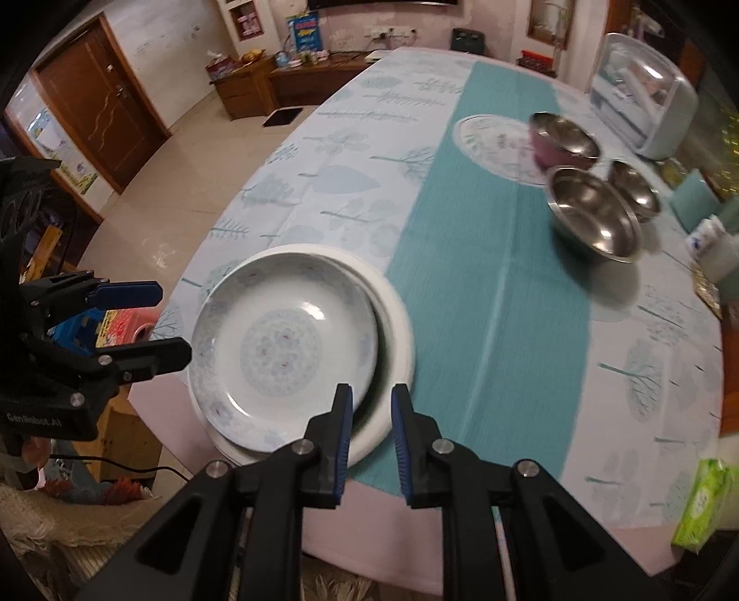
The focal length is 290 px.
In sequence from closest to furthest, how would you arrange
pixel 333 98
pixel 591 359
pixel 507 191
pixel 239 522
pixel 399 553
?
pixel 239 522
pixel 399 553
pixel 591 359
pixel 507 191
pixel 333 98

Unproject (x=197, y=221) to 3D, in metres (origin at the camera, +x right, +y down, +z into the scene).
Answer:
(-1.045, -0.583, 1.397)

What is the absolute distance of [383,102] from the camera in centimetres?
41.6

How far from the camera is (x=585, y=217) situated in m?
0.281

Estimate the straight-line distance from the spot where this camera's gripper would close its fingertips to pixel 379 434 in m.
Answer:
0.096

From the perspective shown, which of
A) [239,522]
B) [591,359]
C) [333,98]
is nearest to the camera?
[239,522]

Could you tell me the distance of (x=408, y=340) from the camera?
235 mm

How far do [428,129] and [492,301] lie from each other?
305 mm

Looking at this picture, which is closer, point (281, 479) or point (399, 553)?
point (281, 479)

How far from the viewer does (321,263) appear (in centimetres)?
25.0

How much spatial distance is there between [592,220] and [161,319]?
0.583 metres

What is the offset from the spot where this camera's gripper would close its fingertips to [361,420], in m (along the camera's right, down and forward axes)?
(-0.009, 0.044, 0.084)

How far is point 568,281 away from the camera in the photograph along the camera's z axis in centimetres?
25.8

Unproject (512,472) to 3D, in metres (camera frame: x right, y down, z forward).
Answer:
(0.043, 0.047, 0.069)

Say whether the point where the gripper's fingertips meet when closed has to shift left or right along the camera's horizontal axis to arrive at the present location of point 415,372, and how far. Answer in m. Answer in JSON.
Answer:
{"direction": "right", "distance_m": 0.038}

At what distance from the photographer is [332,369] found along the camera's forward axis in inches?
9.28

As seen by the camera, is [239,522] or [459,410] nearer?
[239,522]

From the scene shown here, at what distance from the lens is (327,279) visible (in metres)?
0.253

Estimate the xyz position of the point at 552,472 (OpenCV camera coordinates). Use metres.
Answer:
(0.168, 0.142, 0.193)

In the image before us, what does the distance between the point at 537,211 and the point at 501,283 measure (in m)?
0.131

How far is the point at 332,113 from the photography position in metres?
0.416

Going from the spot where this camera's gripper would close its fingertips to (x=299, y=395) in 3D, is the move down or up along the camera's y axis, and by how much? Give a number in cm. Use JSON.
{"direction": "down", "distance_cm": 2.9}

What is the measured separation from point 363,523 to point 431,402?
12.4cm

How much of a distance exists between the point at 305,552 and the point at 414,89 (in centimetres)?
73.9

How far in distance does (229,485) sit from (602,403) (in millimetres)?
314

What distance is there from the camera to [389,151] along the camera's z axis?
35.3 centimetres

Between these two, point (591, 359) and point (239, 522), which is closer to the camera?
point (239, 522)
